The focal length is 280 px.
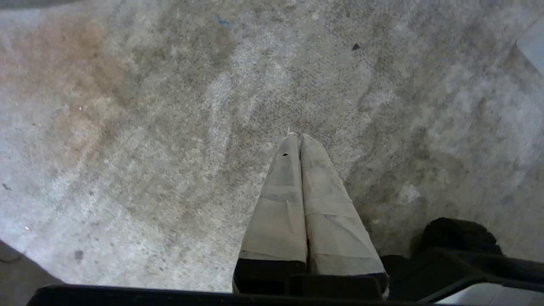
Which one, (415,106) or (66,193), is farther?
(66,193)

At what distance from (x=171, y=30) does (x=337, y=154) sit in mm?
370

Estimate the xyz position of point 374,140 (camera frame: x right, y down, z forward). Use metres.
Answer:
(0.189, -0.033, 0.507)

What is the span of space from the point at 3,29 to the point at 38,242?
1.320 ft

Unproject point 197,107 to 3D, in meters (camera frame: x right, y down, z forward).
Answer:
(-0.136, -0.092, 0.501)

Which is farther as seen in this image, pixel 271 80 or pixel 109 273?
pixel 109 273

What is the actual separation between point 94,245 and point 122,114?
10.71 inches

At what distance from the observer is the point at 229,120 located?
50.4 cm

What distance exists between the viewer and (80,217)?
1.766 feet

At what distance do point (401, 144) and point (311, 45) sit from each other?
245mm

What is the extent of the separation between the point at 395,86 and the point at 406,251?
0.323 m

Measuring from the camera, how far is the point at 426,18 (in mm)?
471

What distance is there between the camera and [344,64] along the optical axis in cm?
48.6

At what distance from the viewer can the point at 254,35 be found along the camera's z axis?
0.479 m

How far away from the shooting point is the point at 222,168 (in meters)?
0.519

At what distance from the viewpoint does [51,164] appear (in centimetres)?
52.2

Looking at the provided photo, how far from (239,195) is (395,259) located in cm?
30.1

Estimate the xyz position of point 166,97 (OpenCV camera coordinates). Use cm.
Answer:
(-19.2, -11.1, 49.8)

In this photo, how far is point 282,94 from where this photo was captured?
1.626ft

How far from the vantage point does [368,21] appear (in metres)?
0.474
